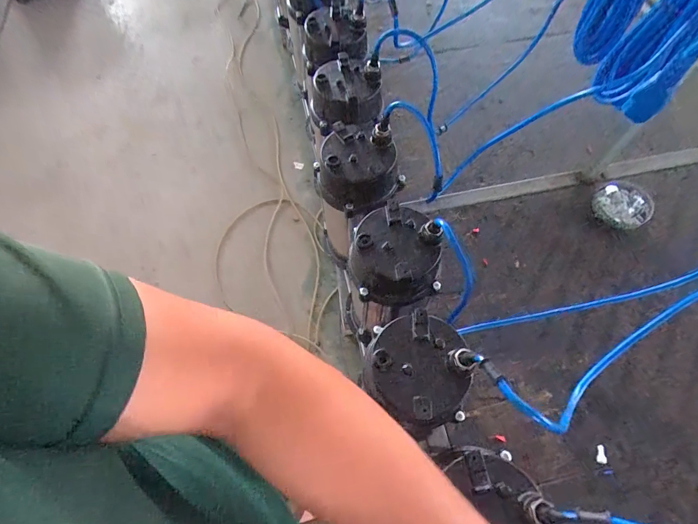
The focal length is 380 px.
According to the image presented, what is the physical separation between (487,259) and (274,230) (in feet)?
3.913

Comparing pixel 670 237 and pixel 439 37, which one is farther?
pixel 439 37

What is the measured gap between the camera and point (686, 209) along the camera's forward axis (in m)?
0.752

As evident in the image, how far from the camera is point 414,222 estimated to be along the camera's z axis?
1.574 feet

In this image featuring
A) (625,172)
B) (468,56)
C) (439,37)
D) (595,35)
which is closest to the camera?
(595,35)

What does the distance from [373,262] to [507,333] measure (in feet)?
1.129

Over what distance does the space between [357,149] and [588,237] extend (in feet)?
1.691

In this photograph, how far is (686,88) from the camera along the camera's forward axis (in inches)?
33.92

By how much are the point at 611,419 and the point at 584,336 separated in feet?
0.436

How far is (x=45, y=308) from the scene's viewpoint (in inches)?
7.22

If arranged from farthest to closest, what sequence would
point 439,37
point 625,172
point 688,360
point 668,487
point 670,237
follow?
point 439,37, point 625,172, point 670,237, point 688,360, point 668,487

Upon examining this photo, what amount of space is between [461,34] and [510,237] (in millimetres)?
618

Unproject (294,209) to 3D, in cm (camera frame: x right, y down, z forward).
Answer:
(-24.3, -23.5, 167.4)

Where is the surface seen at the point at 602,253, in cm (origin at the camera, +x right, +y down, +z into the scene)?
(49.0, -1.7, 73.0)

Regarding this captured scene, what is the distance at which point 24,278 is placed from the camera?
18.8 centimetres

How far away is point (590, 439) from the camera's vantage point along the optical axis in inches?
23.39

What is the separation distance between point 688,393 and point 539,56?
801 mm

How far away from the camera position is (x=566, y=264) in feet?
2.381

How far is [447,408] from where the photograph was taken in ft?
1.277

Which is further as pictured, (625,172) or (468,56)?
(468,56)

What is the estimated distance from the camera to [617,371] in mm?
630

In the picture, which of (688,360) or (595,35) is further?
(688,360)

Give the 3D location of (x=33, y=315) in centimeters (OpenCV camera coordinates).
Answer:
(-14.9, 2.5, 17.8)
